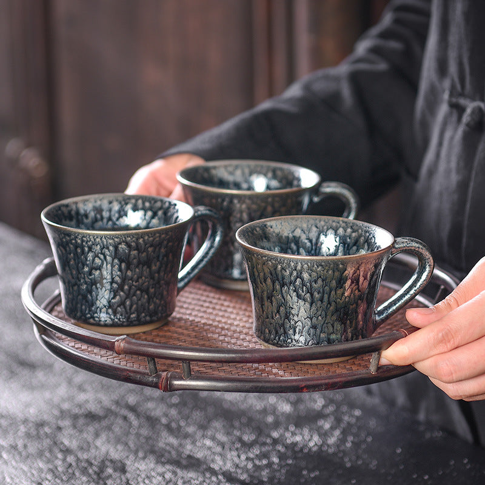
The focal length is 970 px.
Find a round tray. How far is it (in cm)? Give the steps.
Location: (225, 343)
Edge pixels: (37, 337), (407, 334)
Size in the image = √((407 − 37)² + (337 − 334)²) = 370 px
Real size ≈ 20.7 cm
Depth = focal length × real size ÷ size in the image = 970 × 20.7 ÷ 370 = 54.3 cm
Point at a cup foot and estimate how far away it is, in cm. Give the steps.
Location: (122, 329)
Edge pixels: (76, 324), (164, 324)
Size in the image = 164 − 76 = 88 px
Real size ≈ 5.4 cm
Depth = focal length × real size ÷ size in the image = 970 × 5.4 ÷ 88 = 59.5 cm
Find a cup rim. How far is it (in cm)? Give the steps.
Location: (311, 256)
Edge pixels: (236, 237), (394, 239)
Size in the image = √((394 − 236)² + (239 − 237)²) = 158 px
Real size ≈ 9.0 cm
Depth = focal length × real size ÷ size in the image = 970 × 9.0 ÷ 158 = 55.3 cm
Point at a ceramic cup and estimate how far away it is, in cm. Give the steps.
Location: (323, 277)
Edge pixels: (250, 280), (432, 271)
Size in the image = √((432 − 250)² + (280 − 271)²) = 182 px
Real size ≈ 10.4 cm
Depth = focal length × real size ÷ size in the image = 970 × 10.4 ÷ 182 = 55.4 cm
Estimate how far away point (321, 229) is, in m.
0.60
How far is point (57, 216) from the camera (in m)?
0.62
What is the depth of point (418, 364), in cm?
52.8
